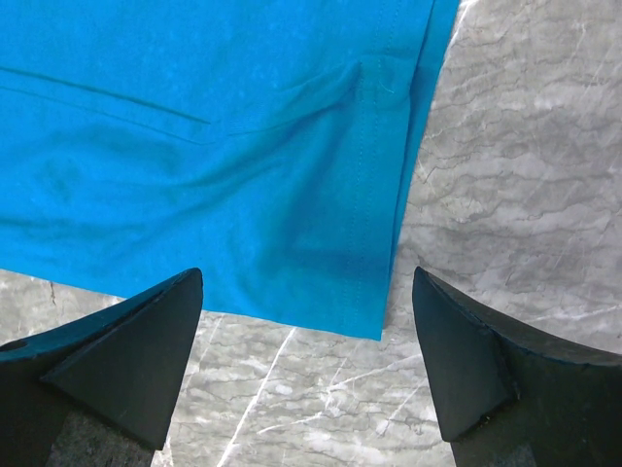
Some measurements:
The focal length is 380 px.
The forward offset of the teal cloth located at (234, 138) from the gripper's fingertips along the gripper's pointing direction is 7.4 centimeters.
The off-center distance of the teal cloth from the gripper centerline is 3.7 centimeters to the left.
